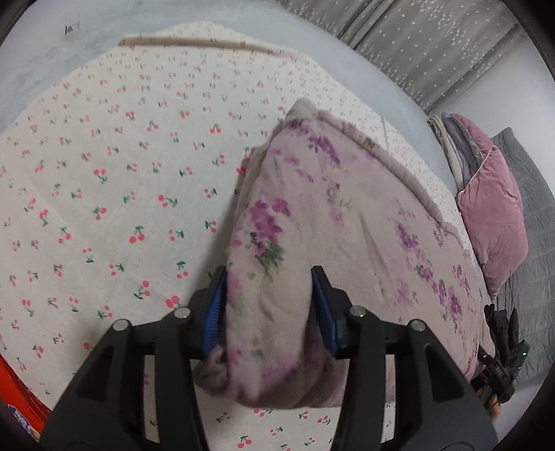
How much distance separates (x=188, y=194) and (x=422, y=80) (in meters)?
2.32

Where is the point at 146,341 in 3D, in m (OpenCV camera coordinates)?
(-0.048, 0.047, 0.063)

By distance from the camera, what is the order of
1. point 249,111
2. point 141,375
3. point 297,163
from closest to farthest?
point 141,375, point 297,163, point 249,111

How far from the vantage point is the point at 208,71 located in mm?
246

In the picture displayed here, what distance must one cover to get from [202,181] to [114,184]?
0.264 feet

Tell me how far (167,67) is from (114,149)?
0.570ft

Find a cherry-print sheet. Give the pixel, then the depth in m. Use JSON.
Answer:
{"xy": [103, 173], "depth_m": 0.143}

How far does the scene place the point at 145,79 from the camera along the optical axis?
0.672ft

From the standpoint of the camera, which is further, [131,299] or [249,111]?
[249,111]

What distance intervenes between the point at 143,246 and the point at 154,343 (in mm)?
85

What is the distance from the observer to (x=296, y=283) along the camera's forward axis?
101 millimetres

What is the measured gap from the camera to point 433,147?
0.66 metres

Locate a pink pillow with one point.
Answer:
(492,222)

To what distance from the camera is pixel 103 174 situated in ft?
0.47

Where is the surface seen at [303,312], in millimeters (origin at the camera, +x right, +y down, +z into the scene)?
(15, 43, 94)

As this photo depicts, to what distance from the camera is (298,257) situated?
112 millimetres

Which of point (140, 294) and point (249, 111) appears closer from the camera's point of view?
point (140, 294)

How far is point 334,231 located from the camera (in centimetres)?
14.4

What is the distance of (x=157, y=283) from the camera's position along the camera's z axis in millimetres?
124
